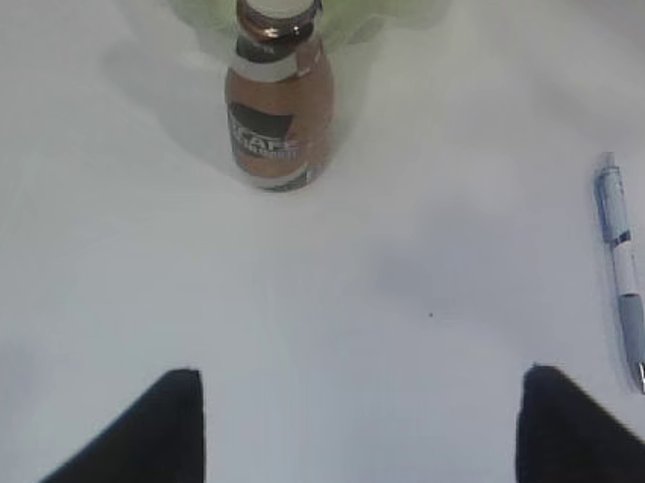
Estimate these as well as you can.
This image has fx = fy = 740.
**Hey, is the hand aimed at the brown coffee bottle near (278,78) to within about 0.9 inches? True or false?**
false

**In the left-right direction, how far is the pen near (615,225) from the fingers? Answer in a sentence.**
The lateral move that lines the hand up with the pen near (615,225) is 6.1 inches to the right.

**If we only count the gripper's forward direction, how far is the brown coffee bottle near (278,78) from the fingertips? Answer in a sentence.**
The brown coffee bottle near (278,78) lies ahead of the gripper tips, along the gripper axis, by 9.7 inches.

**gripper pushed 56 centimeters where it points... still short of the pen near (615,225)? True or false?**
false

